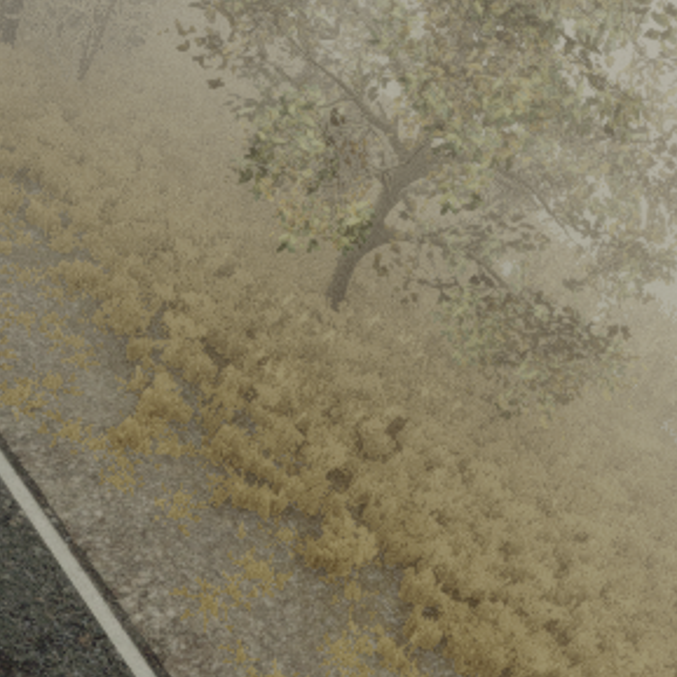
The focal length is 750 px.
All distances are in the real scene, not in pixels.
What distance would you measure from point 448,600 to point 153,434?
4.38 m

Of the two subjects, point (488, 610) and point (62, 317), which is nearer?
point (488, 610)

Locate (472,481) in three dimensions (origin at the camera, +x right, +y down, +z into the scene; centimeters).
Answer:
(225, 238, 1212)

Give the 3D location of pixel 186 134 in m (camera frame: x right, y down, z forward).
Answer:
(-3.56, -4.94, 19.20)

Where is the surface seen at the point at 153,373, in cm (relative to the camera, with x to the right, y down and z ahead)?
(-259, 53, 1133)

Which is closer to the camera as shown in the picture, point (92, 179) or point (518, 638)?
point (518, 638)

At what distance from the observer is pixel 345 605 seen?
8.88 metres

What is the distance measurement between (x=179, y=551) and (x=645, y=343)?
43.5 ft

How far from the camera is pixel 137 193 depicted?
16.1 metres

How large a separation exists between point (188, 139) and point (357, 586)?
43.8ft

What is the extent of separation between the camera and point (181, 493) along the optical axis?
30.6 ft

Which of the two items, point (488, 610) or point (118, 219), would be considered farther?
point (118, 219)

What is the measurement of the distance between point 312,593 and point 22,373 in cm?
473

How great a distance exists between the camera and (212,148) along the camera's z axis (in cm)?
2003

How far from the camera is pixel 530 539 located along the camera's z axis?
35.6 ft

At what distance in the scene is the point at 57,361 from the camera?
35.4 feet

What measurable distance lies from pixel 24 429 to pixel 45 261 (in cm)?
412

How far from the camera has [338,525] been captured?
934 centimetres

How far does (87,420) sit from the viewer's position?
10.0 metres

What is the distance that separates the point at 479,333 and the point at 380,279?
19.1ft

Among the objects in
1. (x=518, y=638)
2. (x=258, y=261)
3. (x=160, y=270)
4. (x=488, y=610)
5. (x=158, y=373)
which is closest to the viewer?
(x=518, y=638)

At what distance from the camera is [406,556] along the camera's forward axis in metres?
9.96

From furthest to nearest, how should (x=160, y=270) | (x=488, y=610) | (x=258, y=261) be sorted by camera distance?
(x=258, y=261) → (x=160, y=270) → (x=488, y=610)
